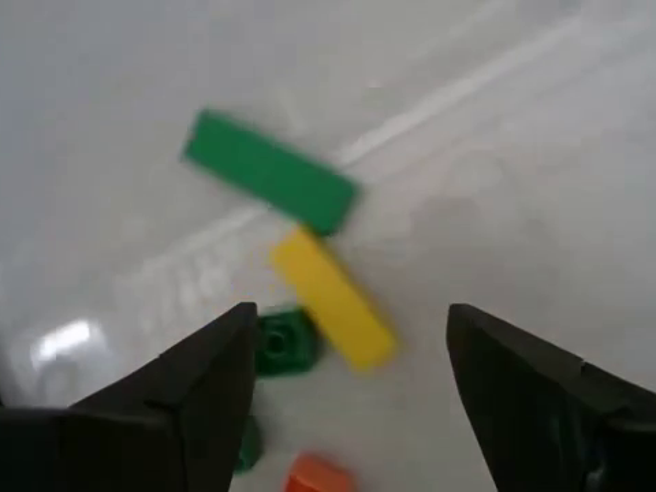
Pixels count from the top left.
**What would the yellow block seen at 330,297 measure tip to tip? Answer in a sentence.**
A ruler laid along the yellow block seen at 330,297 would read about 7.8 cm.

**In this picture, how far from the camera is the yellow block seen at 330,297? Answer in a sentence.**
The yellow block seen at 330,297 lies at roughly 21.6 cm from the camera.

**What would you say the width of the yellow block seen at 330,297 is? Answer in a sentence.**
A gripper closing on the yellow block seen at 330,297 needs an opening of about 2.7 cm.

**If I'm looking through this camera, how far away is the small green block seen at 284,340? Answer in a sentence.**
In this image, the depth of the small green block seen at 284,340 is roughly 21.9 cm.

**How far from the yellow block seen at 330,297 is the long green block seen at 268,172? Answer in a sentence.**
The long green block seen at 268,172 and the yellow block seen at 330,297 sit about 6.9 cm from each other.

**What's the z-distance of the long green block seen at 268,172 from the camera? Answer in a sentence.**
From the viewpoint of this photo, the long green block seen at 268,172 is 22.1 cm away.

